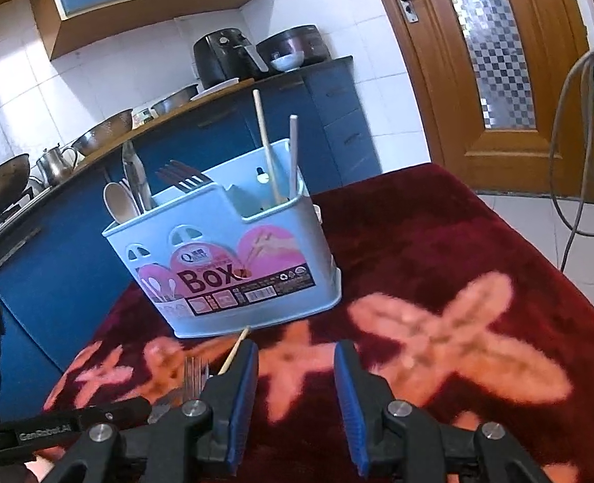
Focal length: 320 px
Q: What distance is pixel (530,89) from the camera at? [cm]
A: 97.0 cm
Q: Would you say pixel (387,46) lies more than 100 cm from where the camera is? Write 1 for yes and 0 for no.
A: 1
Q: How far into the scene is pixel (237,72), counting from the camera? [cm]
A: 113.5 cm
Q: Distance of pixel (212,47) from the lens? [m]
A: 1.070 m
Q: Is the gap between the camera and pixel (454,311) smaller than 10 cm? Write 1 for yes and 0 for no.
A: 0
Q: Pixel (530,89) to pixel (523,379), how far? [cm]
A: 140.9 cm
